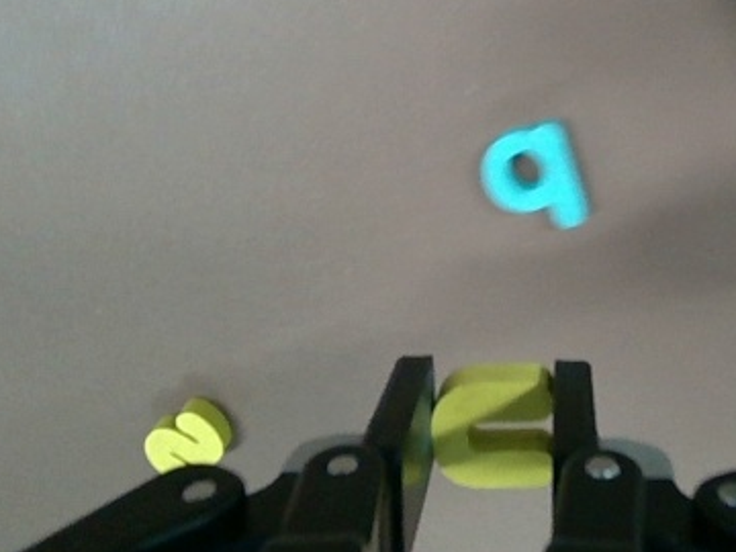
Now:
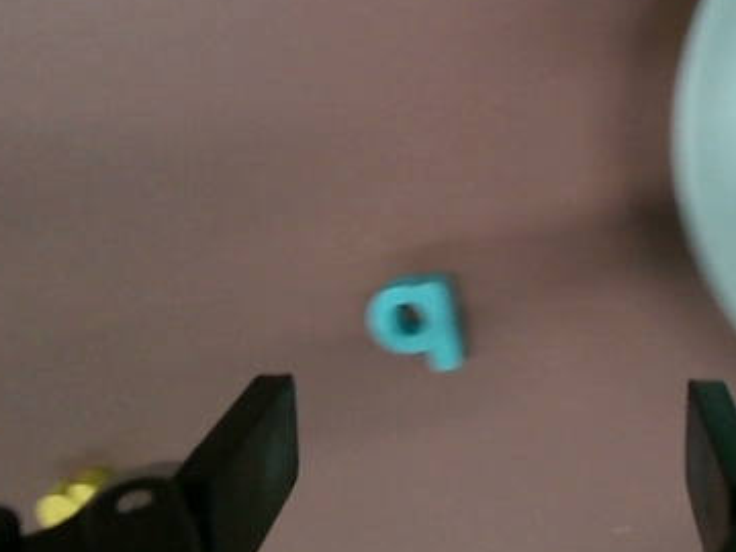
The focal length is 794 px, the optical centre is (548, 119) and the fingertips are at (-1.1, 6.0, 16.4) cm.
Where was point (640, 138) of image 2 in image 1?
out of view
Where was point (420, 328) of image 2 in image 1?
[540, 180]
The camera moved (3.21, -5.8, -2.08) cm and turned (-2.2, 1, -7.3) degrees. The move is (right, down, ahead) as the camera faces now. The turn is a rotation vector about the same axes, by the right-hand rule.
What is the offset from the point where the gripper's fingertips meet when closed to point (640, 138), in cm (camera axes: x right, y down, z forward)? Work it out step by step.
Same point in image 1: out of view, so can't triangulate
Estimated depth ~ 23.6 cm
Right of the camera = (x - centre x) * depth / focal length = (640 - 548) * 23.6 / 794 = 2.7 cm
Down from the camera = (y - centre y) * depth / focal length = (138 - 119) * 23.6 / 794 = 0.6 cm
From the fingertips = (right, down, depth) - fingertips = (2.7, 0.6, 23.6) - (-1.1, 6.0, 16.4) = (3.8, -5.4, 7.2) cm
Between the fingers? no
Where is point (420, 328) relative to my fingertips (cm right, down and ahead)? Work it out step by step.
Same point in image 1: (540, 180)
Lens distortion: small
Corrected for the turn = (540, 180) rotated by (2.2, -1, 7.3) degrees = (520, 147)
Disparity in y = 147 - 328 = -181 px
Pixels from centre = 147 - 119 = 28 px
Depth = (focal length * move down - pixels from centre * move ahead) / disparity = (794 * (-5.8) - 28 * (-2.08)) / (-181) = (-4605.2 - (-58.24)) / (-181) = -4546.96 / (-181) = 25.1 cm
Right of the camera = (x - centre x) * depth / focal length = (420 - 548) * 25.1 / 794 = -4.0 cm
Down from the camera = (y - centre y) * depth / focal length = (328 - 119) * 25.1 / 794 = 6.6 cm
From the fingertips = (right, down, depth) - fingertips = (-4.0, 6.6, 25.1) - (-1.1, 6.0, 16.4) = (-2.9, 0.6, 8.7) cm
Between the fingers? no
